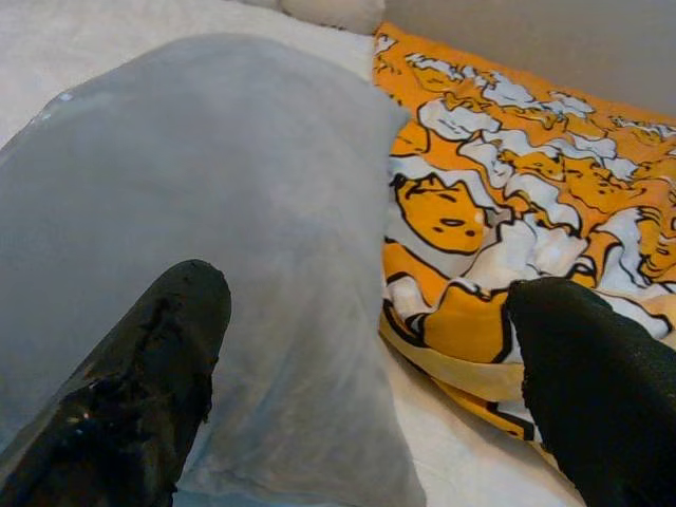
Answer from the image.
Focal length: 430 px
Estimate the true distance between the spot at column 113, row 90 and the spot at column 596, row 302. ~0.258 m
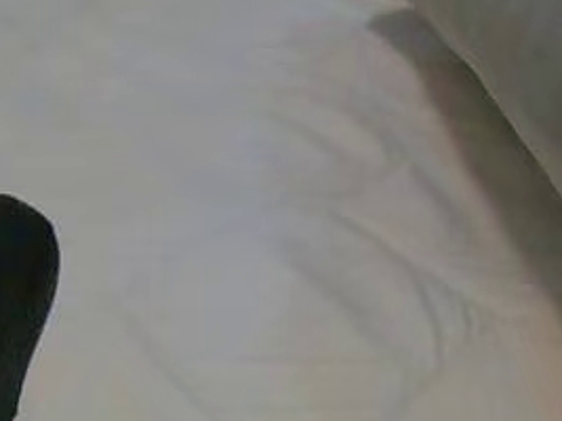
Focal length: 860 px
Estimate the true distance between the spot at column 99, row 314 and the spot at column 417, row 129. ~0.184 m
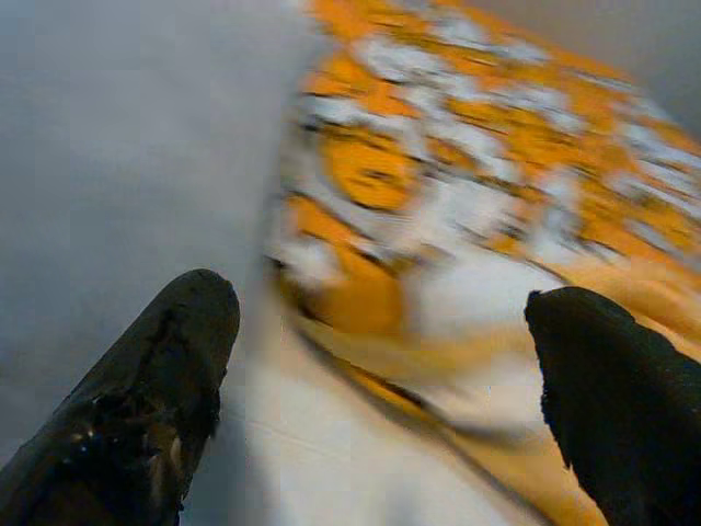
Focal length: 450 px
Estimate the true distance between the spot at column 640, row 153 and the spot at column 343, row 235. ~0.654 m
